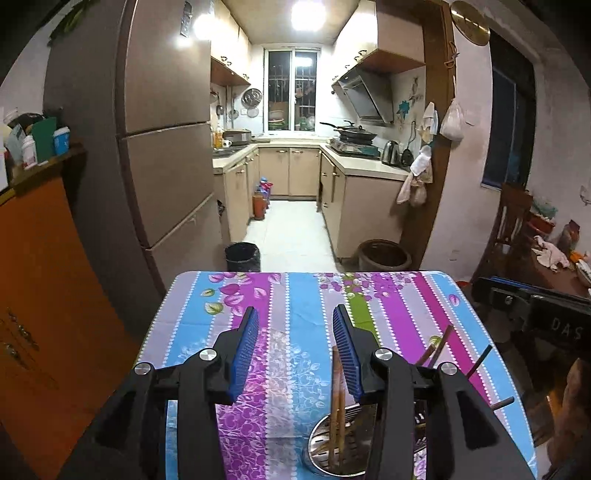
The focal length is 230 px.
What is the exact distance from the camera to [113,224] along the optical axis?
562 millimetres

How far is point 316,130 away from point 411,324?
324.7cm

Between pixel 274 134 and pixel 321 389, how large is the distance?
335.2 centimetres

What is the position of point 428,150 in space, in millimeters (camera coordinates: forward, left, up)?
(1132, -828, 629)

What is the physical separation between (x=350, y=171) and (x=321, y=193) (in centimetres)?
126.8

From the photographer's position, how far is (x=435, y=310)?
0.461 meters

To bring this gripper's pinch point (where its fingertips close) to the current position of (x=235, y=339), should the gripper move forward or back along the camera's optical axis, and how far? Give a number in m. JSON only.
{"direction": "back", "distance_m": 0.040}

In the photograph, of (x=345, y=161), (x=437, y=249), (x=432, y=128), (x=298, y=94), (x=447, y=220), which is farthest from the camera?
(x=298, y=94)

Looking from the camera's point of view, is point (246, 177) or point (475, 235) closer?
point (475, 235)

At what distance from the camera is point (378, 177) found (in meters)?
1.416

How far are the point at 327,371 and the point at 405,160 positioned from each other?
1.712m

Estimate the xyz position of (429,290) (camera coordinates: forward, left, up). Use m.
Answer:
(0.520, -0.355, -0.104)

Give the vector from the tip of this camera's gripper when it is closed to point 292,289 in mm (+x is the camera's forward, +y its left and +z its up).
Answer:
(395, 5, -53)

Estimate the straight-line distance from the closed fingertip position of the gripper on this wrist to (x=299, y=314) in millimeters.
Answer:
346

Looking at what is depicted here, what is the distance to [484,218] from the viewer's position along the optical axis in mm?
1261

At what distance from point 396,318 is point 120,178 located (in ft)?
2.645

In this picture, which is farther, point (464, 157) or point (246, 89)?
point (246, 89)

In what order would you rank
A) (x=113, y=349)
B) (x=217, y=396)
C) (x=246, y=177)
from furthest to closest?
(x=246, y=177) > (x=113, y=349) > (x=217, y=396)

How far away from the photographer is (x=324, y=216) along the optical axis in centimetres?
252.9

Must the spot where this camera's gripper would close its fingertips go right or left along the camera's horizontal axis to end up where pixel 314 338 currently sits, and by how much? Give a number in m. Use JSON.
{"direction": "right", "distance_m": 0.037}

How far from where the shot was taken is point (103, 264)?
64.0cm

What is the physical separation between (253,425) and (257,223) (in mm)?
2326

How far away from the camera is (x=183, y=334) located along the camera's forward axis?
1.304 feet

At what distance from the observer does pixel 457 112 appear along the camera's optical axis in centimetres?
85.1

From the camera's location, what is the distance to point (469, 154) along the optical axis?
3.328 feet

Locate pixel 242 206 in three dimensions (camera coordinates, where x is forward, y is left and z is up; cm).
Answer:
(201.4, 47.9, 40.6)

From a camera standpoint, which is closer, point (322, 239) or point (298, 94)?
point (322, 239)
